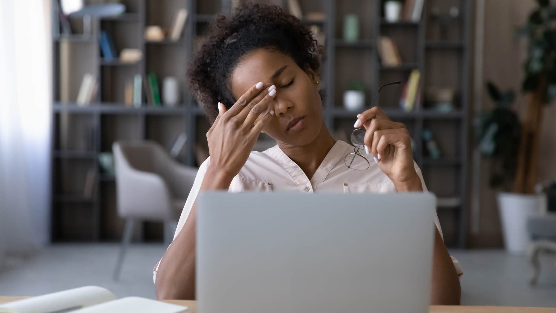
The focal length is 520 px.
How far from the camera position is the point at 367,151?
1130mm

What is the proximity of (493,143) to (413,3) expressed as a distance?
51.4 inches

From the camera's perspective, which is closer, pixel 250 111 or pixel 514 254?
pixel 250 111

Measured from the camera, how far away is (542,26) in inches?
159

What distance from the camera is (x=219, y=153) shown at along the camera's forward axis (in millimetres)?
1111

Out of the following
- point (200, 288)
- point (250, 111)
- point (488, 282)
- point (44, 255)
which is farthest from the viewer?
point (44, 255)

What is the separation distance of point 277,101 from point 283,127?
0.23 feet

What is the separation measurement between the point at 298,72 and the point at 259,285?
762 mm

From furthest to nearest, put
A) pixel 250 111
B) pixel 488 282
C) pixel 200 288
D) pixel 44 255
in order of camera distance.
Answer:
pixel 44 255 → pixel 488 282 → pixel 250 111 → pixel 200 288

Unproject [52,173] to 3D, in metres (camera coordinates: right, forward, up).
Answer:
(-1.89, 4.38, -0.14)

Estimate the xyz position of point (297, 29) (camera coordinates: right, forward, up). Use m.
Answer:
(0.06, 1.46, 0.36)

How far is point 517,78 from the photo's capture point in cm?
450

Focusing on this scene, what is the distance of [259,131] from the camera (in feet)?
3.74

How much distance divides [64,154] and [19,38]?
1.00m

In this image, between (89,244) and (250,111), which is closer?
(250,111)

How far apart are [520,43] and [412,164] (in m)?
3.95

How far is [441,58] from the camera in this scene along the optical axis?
4488 mm

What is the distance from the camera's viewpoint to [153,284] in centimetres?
315

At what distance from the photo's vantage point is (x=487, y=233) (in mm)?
4582

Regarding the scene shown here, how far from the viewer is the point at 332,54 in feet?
14.2

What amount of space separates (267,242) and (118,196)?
3.46m

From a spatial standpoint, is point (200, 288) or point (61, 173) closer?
point (200, 288)

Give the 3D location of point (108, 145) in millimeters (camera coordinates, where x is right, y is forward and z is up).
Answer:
(-1501, 4625, 101)
